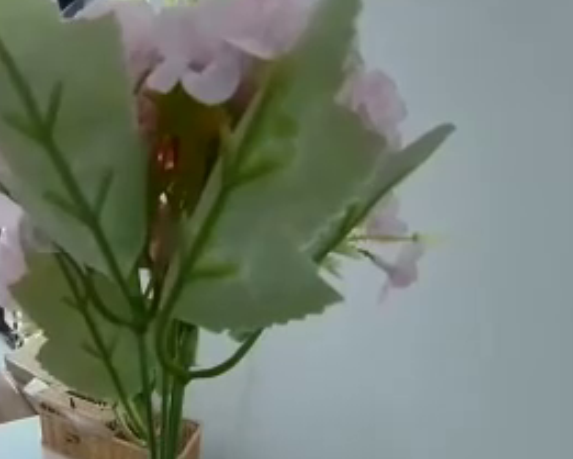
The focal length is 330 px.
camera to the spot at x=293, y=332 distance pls ~56.6 centimetres
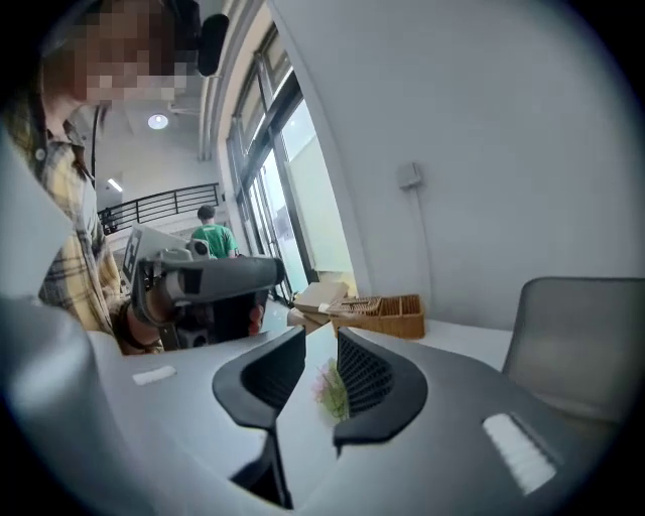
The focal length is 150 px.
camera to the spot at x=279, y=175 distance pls ~161.4 centimetres
